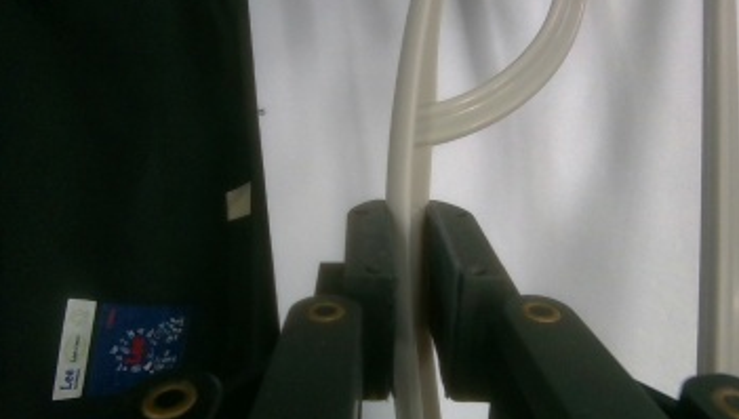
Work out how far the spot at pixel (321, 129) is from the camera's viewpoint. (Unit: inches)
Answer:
Around 7.6 inches.
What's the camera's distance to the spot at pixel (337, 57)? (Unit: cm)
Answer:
The spot at pixel (337, 57) sits about 19.9 centimeters away.
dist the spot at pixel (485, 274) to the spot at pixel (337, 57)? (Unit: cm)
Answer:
15.2 centimeters
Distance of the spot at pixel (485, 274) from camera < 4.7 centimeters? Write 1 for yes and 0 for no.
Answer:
0
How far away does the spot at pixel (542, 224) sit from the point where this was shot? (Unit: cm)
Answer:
It's roughly 17.6 centimeters from the lens.
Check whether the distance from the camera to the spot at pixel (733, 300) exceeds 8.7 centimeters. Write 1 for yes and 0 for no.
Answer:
1
